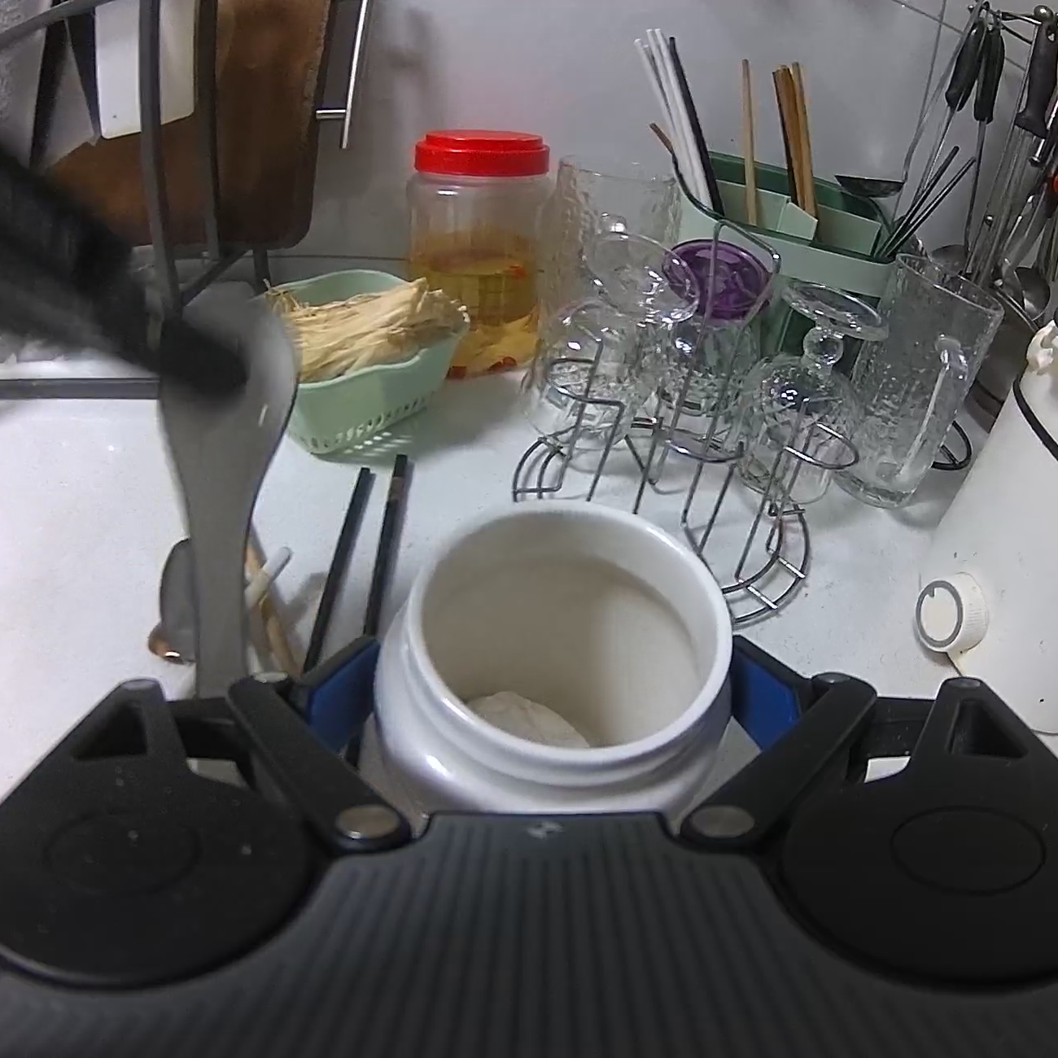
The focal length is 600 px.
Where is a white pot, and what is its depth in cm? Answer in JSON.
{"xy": [575, 608], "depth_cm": 14.1}
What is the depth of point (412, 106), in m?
0.387
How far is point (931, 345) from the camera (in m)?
0.285
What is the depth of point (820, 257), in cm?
33.8
